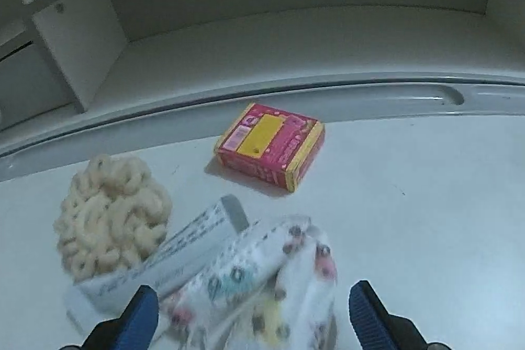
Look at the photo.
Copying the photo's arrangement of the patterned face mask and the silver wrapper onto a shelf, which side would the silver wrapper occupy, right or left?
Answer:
left
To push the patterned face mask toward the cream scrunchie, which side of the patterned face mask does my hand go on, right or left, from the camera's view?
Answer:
right
